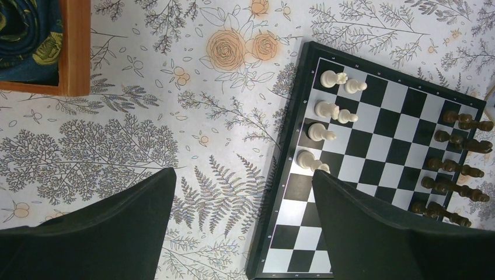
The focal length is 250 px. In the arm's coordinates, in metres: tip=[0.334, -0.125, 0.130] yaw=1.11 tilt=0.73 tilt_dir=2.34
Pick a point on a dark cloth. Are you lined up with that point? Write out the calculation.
Dark cloth: pixel (30, 17)
Going straight down, the gripper lands at: (212, 139)
Gap right in the picture ~ -0.131 m
Gap up in the picture ~ 0.099 m
Picture right, in the arm's axes = (cos(yaw), sin(yaw)) = (cos(1.11), sin(1.11)) = (0.445, 0.896)
Picture up, in the arm's axes = (-sin(yaw), cos(yaw)) = (-0.896, 0.445)
Move = gap right * picture right + gap up * picture up = -0.131 * (0.445, 0.896) + 0.099 * (-0.896, 0.445) = (-0.147, -0.073) m
New position = tip + move = (0.334, -0.125) + (-0.147, -0.073) = (0.187, -0.198) m
Length of the move = sqrt((-0.147)**2 + (-0.073)**2) = 0.164 m
Lined up (within 0.02 m)? 0.164 >= 0.02, so no
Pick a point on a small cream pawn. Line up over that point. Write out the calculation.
Small cream pawn: pixel (319, 133)
Going straight down, the gripper lands at: (212, 139)
Gap right in the picture ~ 0.109 m
Gap up in the picture ~ 0.006 m
Picture right, in the arm's axes = (cos(yaw), sin(yaw)) = (cos(1.11), sin(1.11)) = (0.445, 0.896)
Picture up, in the arm's axes = (-sin(yaw), cos(yaw)) = (-0.896, 0.445)
Move = gap right * picture right + gap up * picture up = 0.109 * (0.445, 0.896) + 0.006 * (-0.896, 0.445) = (0.043, 0.100) m
New position = tip + move = (0.334, -0.125) + (0.043, 0.100) = (0.377, -0.025) m
Length of the move = sqrt(0.043**2 + 0.100**2) = 0.109 m
Lined up already (within 0.02 m)? 0.109 >= 0.02, so no
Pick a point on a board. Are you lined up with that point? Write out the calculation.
Board: pixel (382, 149)
Going straight down, the gripper lands at: (212, 139)
Gap right in the picture ~ 0.207 m
Gap up in the picture ~ -0.018 m
Picture right, in the arm's axes = (cos(yaw), sin(yaw)) = (cos(1.11), sin(1.11)) = (0.445, 0.896)
Picture up, in the arm's axes = (-sin(yaw), cos(yaw)) = (-0.896, 0.445)
Move = gap right * picture right + gap up * picture up = 0.207 * (0.445, 0.896) + (-0.018) * (-0.896, 0.445) = (0.108, 0.177) m
New position = tip + move = (0.334, -0.125) + (0.108, 0.177) = (0.442, 0.052) m
Length of the move = sqrt(0.108**2 + 0.177**2) = 0.207 m
Lined up (within 0.02 m)? 0.207 >= 0.02, so no
